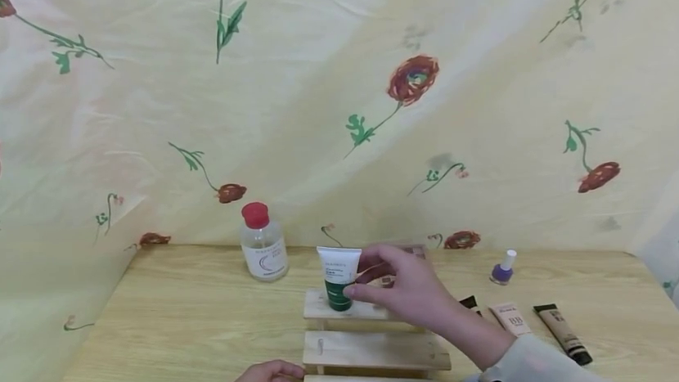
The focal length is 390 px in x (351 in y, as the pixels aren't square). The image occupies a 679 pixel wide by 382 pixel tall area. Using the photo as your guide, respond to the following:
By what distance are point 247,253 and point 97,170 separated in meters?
0.277

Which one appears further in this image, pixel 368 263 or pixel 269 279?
pixel 269 279

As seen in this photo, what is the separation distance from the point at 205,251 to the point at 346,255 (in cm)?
44.4

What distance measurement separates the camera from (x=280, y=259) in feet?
2.296

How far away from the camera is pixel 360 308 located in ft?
1.750

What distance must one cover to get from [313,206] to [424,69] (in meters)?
0.315

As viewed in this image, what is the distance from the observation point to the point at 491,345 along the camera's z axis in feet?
1.261

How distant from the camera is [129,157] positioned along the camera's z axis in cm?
63.2

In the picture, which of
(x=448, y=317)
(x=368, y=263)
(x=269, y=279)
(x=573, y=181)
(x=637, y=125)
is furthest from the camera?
(x=269, y=279)

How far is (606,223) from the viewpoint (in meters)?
0.716

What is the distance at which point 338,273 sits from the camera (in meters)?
0.482

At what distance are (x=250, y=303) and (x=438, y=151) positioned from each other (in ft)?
1.429

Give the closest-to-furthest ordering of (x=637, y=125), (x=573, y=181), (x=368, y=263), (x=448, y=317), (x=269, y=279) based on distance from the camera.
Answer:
1. (x=448, y=317)
2. (x=368, y=263)
3. (x=637, y=125)
4. (x=573, y=181)
5. (x=269, y=279)

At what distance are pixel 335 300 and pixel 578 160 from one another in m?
0.444

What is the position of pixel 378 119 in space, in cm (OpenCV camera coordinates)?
(5.6, -11.4, 58.2)

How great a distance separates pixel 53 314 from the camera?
1.785ft

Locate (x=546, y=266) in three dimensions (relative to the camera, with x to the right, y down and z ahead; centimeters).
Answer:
(38.9, 16.0, 73.9)

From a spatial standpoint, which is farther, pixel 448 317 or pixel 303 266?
pixel 303 266

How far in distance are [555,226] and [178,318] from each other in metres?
0.708

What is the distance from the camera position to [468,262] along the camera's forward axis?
748mm

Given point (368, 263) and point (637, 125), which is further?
point (637, 125)

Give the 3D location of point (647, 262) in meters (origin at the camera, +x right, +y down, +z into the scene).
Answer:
(0.570, 0.148, 0.738)

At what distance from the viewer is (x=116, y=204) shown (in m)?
0.641
